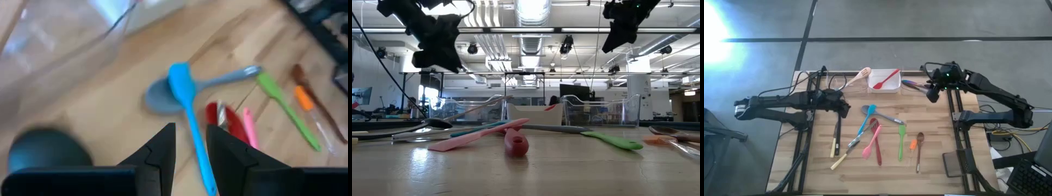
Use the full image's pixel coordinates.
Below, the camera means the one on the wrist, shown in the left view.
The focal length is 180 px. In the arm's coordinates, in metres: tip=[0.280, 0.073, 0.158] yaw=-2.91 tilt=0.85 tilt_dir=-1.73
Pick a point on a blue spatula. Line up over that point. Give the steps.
Blue spatula: at (190, 117)
Where the gripper would land: (137, 156)
Error right in the picture ≈ 0.069 m
Error up in the picture ≈ 0.058 m
Picture right, in the arm's axes = (cos(yaw), sin(yaw)) = (cos(-2.91), sin(-2.91)) = (-0.973, -0.230)
Picture up, in the arm's axes = (-sin(yaw), cos(yaw)) = (0.230, -0.973)
Move = error right · picture right + error up · picture up = 0.069 · (-0.973, -0.230) + 0.058 · (0.230, -0.973) = (-0.054, -0.072) m
Target = tip + move = (0.280, 0.073) + (-0.054, -0.072) = (0.226, 0.001) m
Distance to move = √((-0.054)² + (-0.072)²) = 0.090 m
Lined up to begin with (within 0.02 m)? 0.090 ≥ 0.02, so no
